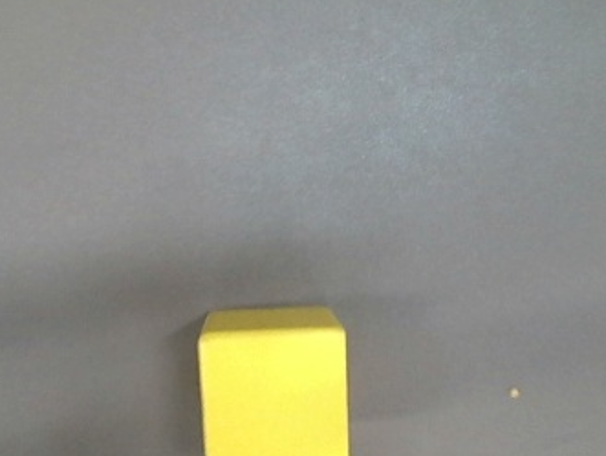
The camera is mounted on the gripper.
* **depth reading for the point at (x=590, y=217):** 11.3 inches
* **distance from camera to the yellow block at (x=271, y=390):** 9.4 inches
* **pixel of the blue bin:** not in frame
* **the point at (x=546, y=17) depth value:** 11.0 inches
